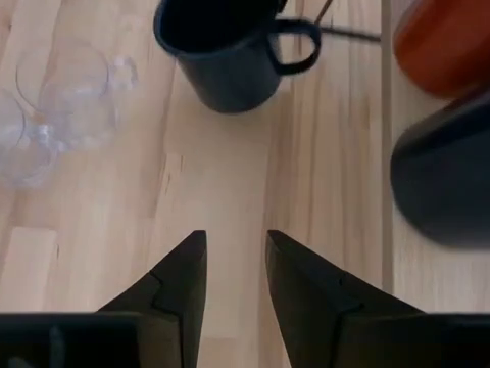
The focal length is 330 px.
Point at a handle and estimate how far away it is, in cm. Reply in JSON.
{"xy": [125, 83], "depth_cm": 36.0}
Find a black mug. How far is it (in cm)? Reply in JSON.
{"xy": [217, 34], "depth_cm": 29.3}
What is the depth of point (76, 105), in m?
0.35
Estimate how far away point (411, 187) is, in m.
0.19
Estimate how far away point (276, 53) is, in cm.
27.9
